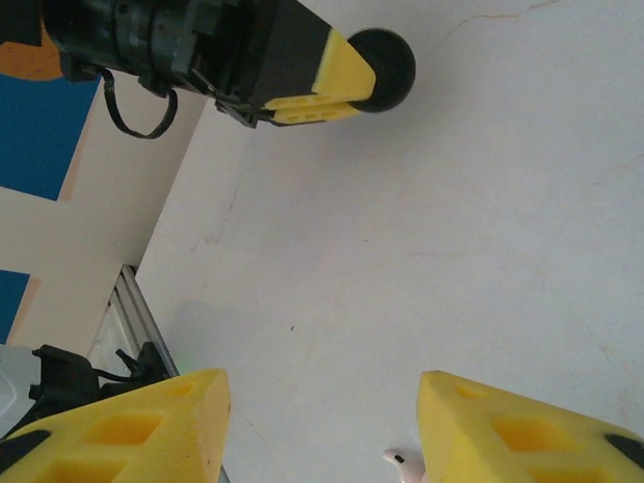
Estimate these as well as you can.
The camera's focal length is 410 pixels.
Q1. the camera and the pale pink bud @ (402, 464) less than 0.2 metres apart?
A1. no

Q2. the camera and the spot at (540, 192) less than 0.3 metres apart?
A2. yes

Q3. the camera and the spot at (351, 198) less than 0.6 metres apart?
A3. yes

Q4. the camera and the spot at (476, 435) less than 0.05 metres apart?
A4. no

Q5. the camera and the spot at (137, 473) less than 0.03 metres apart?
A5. no

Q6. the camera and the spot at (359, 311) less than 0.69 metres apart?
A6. yes

